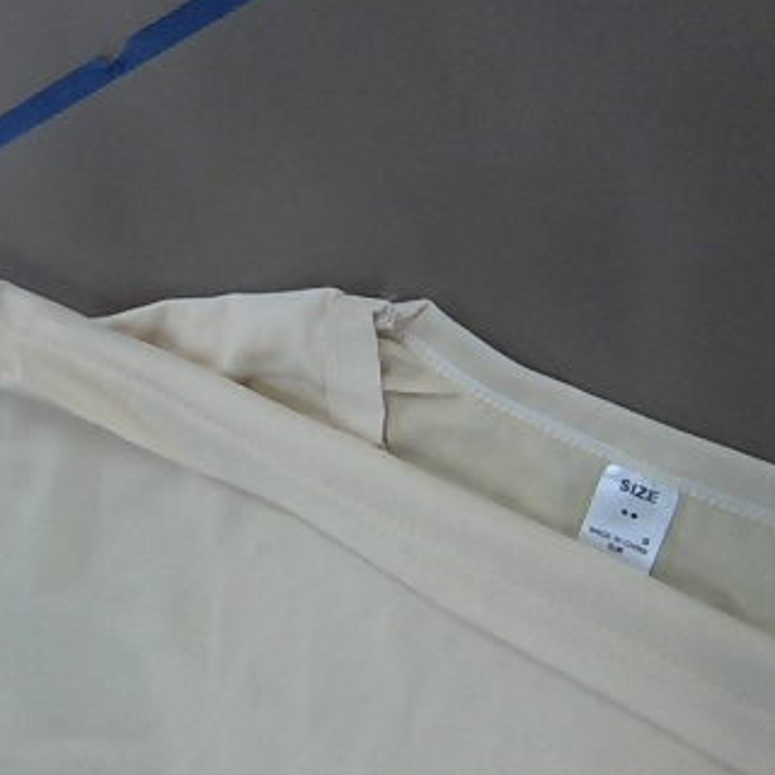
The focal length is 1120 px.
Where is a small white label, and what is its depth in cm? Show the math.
Pixel: (628, 514)
Opposite edges: (613, 552), (644, 479)
Size in the image = √((644 − 613)² + (552 − 479)²) = 79 px
True size ≈ 2.3 cm
Depth = focal length × true size ÷ size in the image = 1120 × 2.3 ÷ 79 = 32.6 cm
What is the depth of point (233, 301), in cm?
35.2
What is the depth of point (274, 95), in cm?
34.1
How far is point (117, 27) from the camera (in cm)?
36.2
